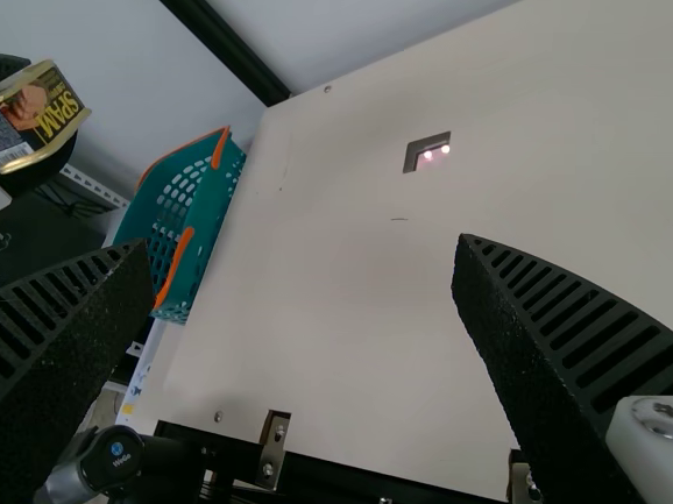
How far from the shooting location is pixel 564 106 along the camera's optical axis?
49.0cm

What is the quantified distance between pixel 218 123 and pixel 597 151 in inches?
33.30

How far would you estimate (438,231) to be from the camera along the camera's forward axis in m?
0.52

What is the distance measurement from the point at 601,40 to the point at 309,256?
424 millimetres

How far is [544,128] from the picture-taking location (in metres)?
0.49

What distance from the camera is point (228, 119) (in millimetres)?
1043

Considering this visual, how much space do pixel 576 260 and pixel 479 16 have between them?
1.491 ft

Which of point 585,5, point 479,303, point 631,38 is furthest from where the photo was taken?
point 585,5

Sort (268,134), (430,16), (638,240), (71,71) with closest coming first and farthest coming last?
(638,240), (430,16), (268,134), (71,71)

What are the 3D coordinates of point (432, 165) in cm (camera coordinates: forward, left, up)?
(56.7, -11.8, 10.6)

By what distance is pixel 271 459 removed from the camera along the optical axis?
0.51 m

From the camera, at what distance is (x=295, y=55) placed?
0.83m

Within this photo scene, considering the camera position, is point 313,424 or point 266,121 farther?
point 266,121

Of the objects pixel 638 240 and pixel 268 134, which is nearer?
pixel 638 240

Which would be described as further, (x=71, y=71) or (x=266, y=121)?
(x=71, y=71)

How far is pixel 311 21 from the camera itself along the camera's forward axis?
2.511 ft

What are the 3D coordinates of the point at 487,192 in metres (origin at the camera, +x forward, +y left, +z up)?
(0.499, -0.164, 0.065)

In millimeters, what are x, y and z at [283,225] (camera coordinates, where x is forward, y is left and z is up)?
(697, 81, 41)

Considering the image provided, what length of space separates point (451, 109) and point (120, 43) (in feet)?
2.30

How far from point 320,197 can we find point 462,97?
236mm

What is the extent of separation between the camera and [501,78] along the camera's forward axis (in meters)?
0.56

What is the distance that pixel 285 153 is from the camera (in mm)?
791

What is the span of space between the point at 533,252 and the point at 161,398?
0.56 m
